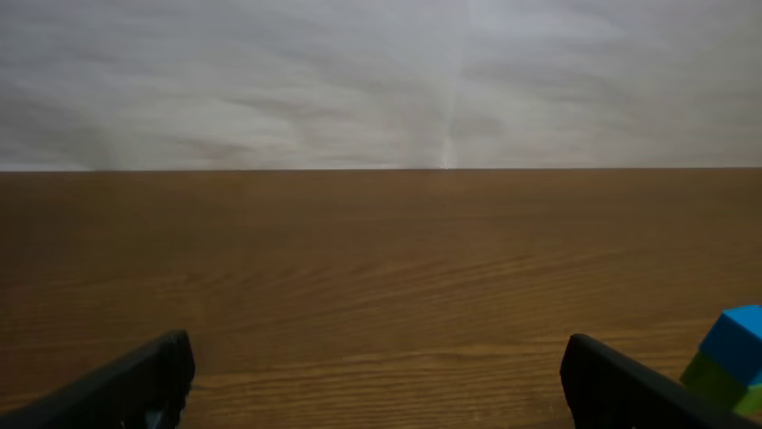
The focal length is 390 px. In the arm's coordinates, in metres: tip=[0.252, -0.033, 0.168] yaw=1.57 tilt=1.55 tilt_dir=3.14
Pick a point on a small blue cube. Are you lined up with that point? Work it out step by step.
Small blue cube: pixel (731, 344)
Spot straight below the gripper: below the picture
Error right in the picture ≈ 0.201 m
Error up in the picture ≈ 0.100 m
Picture right, in the arm's axes = (cos(yaw), sin(yaw)) = (cos(1.57), sin(1.57)) = (0.001, 1.000)
Picture up, in the arm's axes = (-sin(yaw), cos(yaw)) = (-1.000, 0.001)
Move = error right * picture right + error up * picture up = 0.201 * (0.001, 1.000) + 0.100 * (-1.000, 0.001) = (-0.100, 0.201) m
Target = tip + move = (0.252, -0.033) + (-0.100, 0.201) = (0.152, 0.168) m
Distance to move = sqrt((-0.100)^2 + 0.201^2) = 0.225 m
Lined up (within 0.02 m)? 0.225 >= 0.02, so no
